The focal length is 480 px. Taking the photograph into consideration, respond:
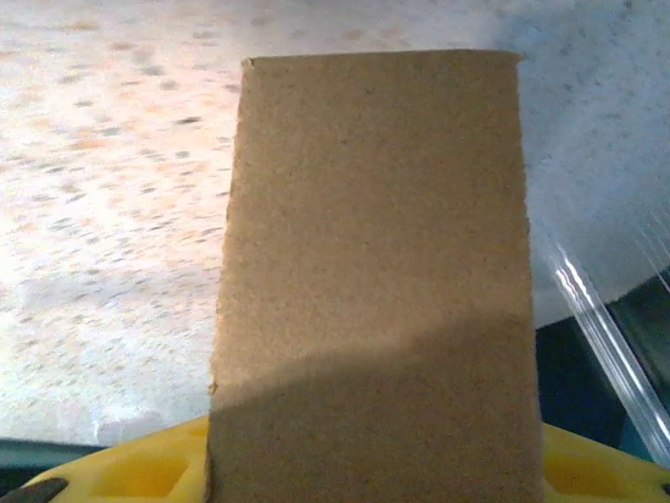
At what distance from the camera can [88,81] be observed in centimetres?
10.0

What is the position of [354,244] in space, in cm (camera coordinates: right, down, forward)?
(0.3, -0.1, 6.3)

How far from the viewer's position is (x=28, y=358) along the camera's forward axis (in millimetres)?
210

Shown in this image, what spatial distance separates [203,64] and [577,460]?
0.10 m

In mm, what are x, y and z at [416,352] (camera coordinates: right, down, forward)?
(10, 13, 60)

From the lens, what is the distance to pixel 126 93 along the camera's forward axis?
4.15 inches

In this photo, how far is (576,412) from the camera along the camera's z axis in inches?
29.98

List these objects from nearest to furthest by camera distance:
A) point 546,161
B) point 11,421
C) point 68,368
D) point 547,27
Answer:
point 547,27 → point 546,161 → point 68,368 → point 11,421

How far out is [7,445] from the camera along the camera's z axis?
32.0cm

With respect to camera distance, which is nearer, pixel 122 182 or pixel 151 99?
pixel 151 99

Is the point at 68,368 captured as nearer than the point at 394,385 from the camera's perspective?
No

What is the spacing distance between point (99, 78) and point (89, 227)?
0.06 m

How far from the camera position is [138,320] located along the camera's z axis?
0.702 ft

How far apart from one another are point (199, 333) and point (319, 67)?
0.685ft

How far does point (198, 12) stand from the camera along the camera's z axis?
94 millimetres

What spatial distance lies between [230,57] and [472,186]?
0.225 feet

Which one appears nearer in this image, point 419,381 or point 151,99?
point 419,381

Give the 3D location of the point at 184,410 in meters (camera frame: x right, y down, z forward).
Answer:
(-0.128, 0.137, 0.409)

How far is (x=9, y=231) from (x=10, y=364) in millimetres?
108

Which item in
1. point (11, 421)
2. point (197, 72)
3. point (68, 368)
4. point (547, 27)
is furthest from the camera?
point (11, 421)

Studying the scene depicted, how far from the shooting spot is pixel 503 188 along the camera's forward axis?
0.06 meters

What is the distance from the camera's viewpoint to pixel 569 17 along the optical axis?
0.13 meters

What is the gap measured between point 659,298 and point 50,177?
780 mm
